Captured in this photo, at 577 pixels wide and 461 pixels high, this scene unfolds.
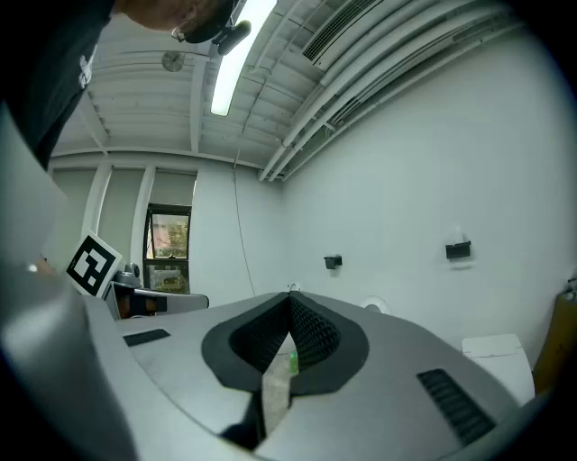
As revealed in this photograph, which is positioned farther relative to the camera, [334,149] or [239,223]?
[239,223]

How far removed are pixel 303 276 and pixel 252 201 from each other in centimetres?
149.3

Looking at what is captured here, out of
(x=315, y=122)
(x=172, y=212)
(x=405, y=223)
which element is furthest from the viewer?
(x=172, y=212)

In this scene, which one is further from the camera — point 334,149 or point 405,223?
point 334,149

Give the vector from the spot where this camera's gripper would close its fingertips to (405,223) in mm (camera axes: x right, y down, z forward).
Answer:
(916, -85, 784)

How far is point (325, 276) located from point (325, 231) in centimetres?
55.9

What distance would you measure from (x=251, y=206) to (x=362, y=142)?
1847mm

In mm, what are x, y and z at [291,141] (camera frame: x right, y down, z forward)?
(25, -1092, 1567)

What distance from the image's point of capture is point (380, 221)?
106.8 cm

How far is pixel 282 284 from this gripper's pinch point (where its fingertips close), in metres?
2.286

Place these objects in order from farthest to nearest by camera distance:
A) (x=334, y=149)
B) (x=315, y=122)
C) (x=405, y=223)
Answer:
(x=334, y=149)
(x=315, y=122)
(x=405, y=223)

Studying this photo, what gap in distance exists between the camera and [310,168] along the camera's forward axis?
1.938 meters

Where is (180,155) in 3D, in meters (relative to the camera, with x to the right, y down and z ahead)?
(-1.828, -1.222, 1.781)

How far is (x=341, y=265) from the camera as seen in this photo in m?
1.414

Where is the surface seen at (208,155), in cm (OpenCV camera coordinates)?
(-129.0, -116.0, 185.0)

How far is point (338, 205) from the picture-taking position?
148.2cm

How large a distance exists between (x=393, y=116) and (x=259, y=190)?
2.182 metres

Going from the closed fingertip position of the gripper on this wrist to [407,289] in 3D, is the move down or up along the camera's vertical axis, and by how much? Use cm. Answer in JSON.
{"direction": "down", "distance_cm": 43.2}

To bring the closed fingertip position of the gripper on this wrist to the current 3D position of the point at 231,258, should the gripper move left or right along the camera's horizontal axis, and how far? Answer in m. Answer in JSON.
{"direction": "left", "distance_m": 0.863}

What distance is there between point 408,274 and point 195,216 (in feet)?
8.370

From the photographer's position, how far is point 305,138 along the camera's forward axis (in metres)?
1.508

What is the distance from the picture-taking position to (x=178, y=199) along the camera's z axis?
5.914 ft

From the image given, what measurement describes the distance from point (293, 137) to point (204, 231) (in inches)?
69.55

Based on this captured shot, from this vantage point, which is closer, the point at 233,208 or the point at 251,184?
the point at 233,208

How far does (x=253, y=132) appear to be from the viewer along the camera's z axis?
69.55 inches

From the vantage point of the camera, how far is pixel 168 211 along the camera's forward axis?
5.921ft

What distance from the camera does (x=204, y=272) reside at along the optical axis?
169.7 cm
